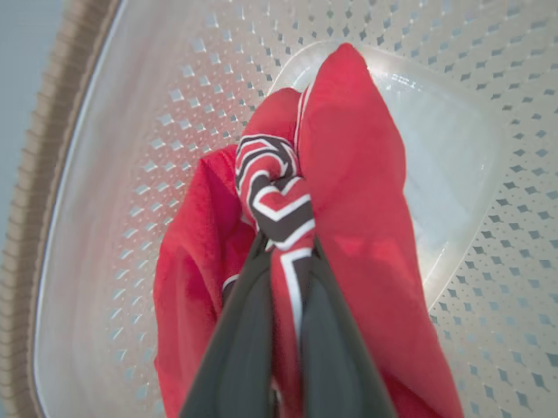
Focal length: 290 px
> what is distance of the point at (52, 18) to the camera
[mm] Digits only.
224
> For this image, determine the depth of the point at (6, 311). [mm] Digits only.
111
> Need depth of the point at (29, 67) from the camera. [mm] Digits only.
234
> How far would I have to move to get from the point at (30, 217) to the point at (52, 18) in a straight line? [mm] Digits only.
222
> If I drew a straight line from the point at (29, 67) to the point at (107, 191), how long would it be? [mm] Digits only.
205
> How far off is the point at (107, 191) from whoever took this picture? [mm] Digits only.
133
